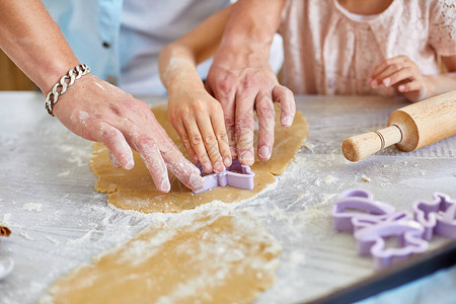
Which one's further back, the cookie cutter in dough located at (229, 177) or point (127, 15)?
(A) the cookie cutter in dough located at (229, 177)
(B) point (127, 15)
B
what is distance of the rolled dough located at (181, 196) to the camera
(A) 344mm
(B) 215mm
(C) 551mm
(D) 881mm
D
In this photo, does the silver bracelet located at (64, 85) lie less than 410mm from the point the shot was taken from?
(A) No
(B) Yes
A
